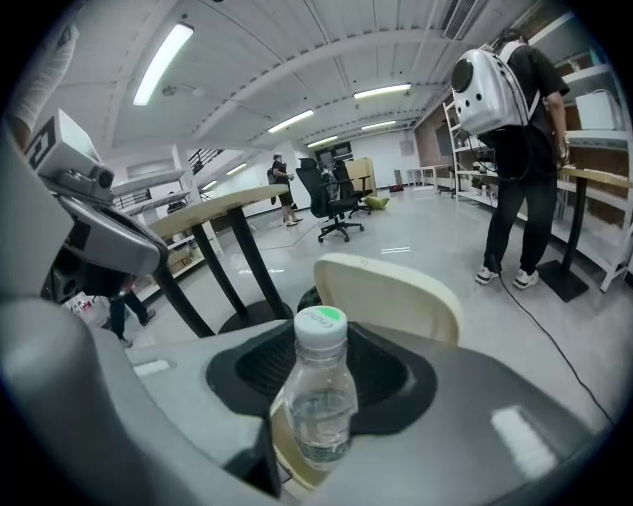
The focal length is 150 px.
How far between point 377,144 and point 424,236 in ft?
19.05

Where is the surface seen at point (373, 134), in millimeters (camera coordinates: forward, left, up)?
(4977, -2285, 4844)

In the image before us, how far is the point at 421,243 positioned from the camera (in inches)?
51.04

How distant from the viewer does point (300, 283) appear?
1294 mm

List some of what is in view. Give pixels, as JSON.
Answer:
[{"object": "clear plastic bottle", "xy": [318, 397]}, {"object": "open lid", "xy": [392, 288]}]

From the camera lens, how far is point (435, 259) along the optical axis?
1018 millimetres

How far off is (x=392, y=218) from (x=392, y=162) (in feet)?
16.02

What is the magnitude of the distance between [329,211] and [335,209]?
0.263 ft

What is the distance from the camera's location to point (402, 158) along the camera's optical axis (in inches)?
202.25

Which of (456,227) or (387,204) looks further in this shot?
(387,204)

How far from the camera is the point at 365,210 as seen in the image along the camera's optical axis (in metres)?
2.96

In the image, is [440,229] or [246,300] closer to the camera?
[246,300]

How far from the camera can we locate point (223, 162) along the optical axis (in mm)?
4474

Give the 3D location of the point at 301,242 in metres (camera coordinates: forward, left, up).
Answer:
(2.293, 0.229, 0.160)

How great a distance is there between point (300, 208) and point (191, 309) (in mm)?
5214

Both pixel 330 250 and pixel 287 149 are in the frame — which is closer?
pixel 330 250

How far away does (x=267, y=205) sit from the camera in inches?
206.63

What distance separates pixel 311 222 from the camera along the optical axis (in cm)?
331.9
